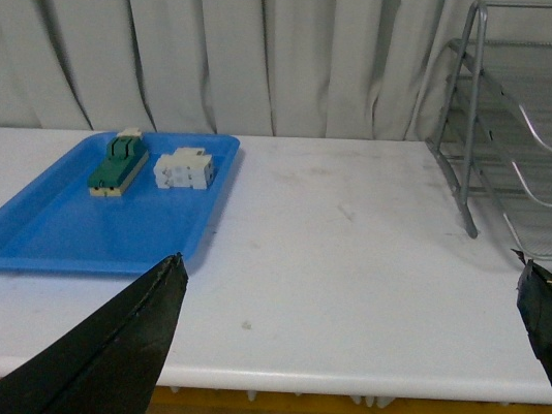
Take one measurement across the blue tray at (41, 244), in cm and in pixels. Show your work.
True span: about 26.4 cm
Opposite edges: (9, 202), (214, 205)
Span in pixels = sqrt((214 - 9)^2 + (205 - 202)^2) = 205 px
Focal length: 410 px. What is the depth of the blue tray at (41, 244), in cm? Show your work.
Depth = focal length * true span / span in pixels = 410 * 26.4 / 205 = 52.8 cm
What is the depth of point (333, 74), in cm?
68.1
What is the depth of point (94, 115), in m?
0.749
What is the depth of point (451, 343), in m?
0.389
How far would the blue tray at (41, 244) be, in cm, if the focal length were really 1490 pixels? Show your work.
Depth = focal length * true span / span in pixels = 1490 * 26.4 / 205 = 191.9 cm
